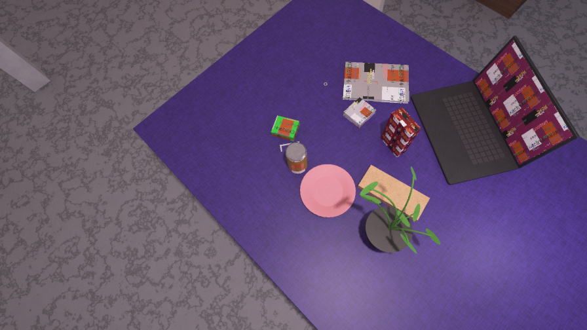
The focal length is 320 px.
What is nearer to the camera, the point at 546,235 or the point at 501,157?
the point at 546,235

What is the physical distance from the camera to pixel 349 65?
121.8 centimetres

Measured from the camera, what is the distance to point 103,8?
7.517 ft

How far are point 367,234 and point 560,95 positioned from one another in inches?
67.09

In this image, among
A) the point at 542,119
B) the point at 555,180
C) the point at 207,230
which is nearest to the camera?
the point at 542,119

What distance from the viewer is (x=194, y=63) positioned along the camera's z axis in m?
2.057

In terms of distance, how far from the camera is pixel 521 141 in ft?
3.288

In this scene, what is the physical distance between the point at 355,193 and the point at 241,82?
619 millimetres

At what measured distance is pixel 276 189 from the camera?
1.073m

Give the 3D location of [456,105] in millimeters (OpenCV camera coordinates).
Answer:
(583, -211, 1128)

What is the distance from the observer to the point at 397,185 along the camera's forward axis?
40.37 inches

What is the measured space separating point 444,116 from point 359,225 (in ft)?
1.634

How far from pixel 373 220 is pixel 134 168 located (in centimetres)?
146.4

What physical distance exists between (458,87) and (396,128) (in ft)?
1.233

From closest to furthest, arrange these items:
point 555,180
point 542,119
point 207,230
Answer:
point 542,119
point 555,180
point 207,230

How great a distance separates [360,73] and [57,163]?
1.795 m

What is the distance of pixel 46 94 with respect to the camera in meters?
2.044

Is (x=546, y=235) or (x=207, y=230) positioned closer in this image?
(x=546, y=235)

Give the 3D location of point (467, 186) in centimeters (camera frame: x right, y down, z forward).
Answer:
(56.9, 7.0, 103.4)

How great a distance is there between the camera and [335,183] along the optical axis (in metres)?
1.063

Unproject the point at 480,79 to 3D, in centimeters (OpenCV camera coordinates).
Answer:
(66.3, -30.3, 112.2)

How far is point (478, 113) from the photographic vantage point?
1111 millimetres

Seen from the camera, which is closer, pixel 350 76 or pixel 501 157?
pixel 501 157
